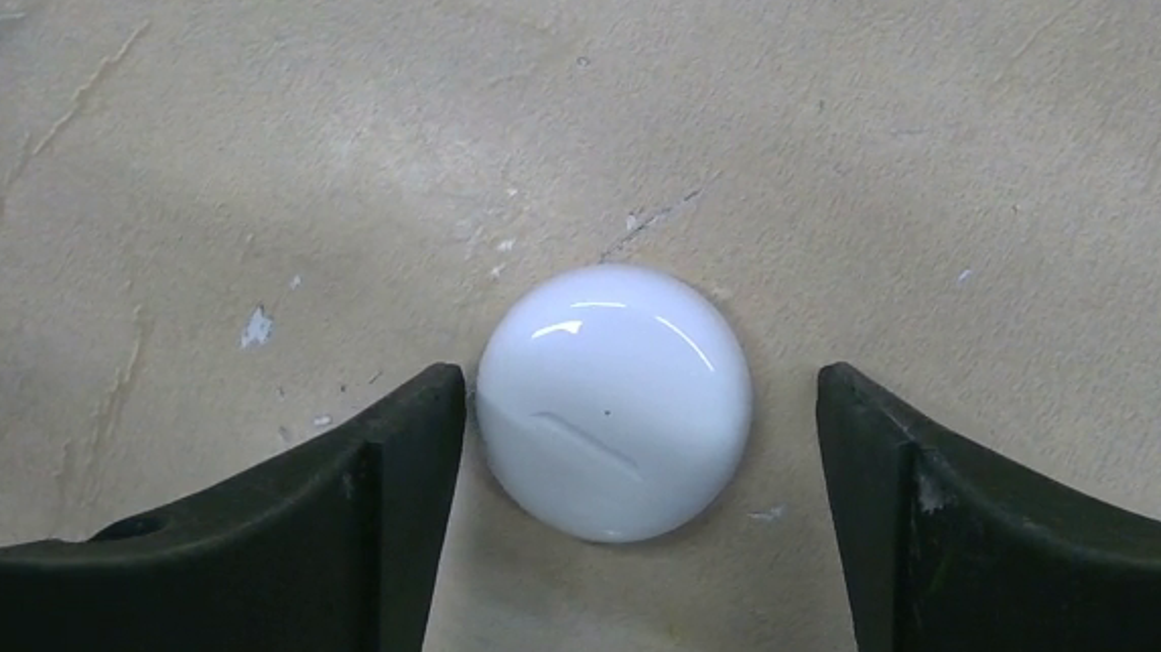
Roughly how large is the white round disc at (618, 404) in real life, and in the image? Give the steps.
Physical span: about 5.0 cm
Endpoints: (473, 404), (752, 404)
Span in the image = 752 - 473 = 279 px
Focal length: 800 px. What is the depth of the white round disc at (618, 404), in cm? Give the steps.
Depth = focal length * physical span / span in the image = 800 * 5.0 / 279 = 14.3 cm
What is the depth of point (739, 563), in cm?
15.5
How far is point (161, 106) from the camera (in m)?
0.159
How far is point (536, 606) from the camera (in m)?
0.158
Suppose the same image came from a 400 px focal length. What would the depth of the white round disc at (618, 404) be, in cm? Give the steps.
Depth = focal length * physical span / span in the image = 400 * 5.0 / 279 = 7.2 cm
